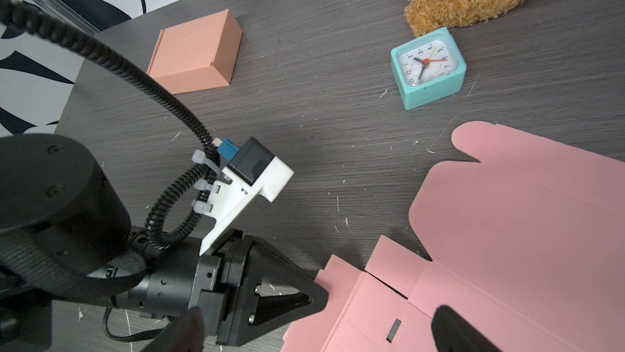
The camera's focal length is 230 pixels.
> I'm aiming for the teal clock at (427, 62): left or right from here?
Right
> What two moves in the plane perpendicular to the gripper's axis would put the TCP in line with the orange box at (192, 64)?
Left: 19.5 centimeters; up: 7.9 centimeters
> Question for the scene: gripper goes 9 centimeters ahead in its facing direction — is the teal clock at (427, 62) still beyond it?
Yes
